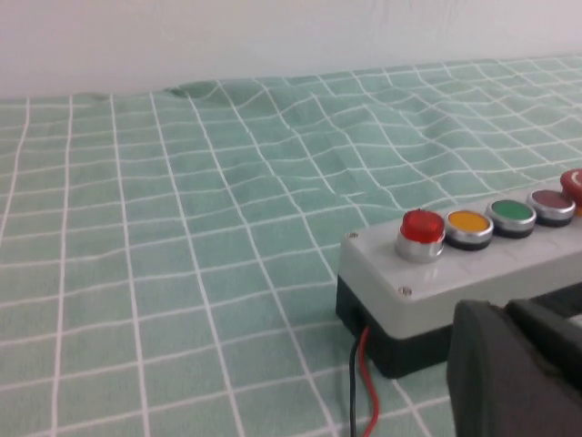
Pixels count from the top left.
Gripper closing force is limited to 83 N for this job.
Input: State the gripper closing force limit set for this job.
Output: 83 N
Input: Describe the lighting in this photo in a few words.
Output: Bright, soft and fairly even
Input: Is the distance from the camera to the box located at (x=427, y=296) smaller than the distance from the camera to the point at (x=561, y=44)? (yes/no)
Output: yes
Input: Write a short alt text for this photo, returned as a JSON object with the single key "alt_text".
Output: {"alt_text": "A grey and black box with colourful round buttons on a pale green surface with a grid of light lines"}
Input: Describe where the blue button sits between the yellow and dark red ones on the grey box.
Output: The button between the yellow and dark red ones is green, not blue.
